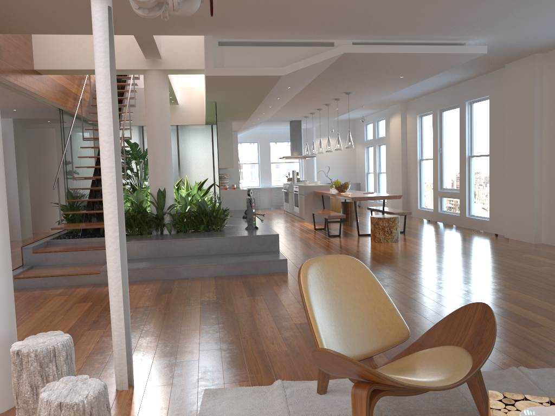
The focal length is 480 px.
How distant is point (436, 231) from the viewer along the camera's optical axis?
871 cm

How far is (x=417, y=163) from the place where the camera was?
10993 mm

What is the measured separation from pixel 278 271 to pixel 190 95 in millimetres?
6307

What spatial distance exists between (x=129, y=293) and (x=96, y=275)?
71 cm

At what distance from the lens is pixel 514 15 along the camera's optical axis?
5019 millimetres

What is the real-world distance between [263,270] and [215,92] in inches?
101

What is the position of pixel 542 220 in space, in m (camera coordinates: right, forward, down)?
(3.84, 6.97, 0.18)

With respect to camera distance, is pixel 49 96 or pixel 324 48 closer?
pixel 324 48

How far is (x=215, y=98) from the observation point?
702 centimetres

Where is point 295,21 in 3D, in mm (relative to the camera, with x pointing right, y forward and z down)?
(187, 4956, -1925)

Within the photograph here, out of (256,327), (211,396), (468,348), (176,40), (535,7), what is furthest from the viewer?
(176,40)

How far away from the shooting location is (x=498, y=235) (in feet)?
26.0

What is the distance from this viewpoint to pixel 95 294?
190 inches

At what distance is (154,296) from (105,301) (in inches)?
17.6

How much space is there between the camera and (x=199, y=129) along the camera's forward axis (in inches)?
425

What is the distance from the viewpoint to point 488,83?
26.7 ft

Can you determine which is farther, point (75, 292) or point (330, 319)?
point (75, 292)

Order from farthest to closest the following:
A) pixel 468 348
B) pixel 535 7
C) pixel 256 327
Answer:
pixel 535 7
pixel 256 327
pixel 468 348

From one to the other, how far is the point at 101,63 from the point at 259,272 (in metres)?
3.48

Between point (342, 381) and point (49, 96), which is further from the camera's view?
point (49, 96)

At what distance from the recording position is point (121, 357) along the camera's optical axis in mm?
2616

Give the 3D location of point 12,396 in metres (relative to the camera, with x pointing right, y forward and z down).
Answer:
(-1.37, 2.47, 0.97)

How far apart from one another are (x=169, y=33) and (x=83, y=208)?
3.76 metres
